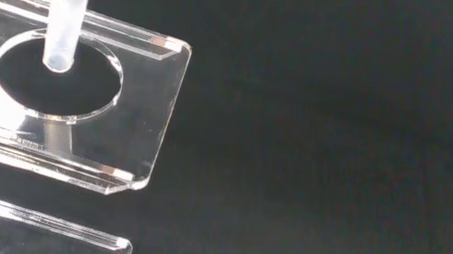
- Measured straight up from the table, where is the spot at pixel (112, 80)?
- 186 millimeters
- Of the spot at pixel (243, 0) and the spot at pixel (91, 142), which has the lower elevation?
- The spot at pixel (243, 0)
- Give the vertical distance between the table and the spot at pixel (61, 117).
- 187 millimeters
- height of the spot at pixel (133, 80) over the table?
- 185 millimeters
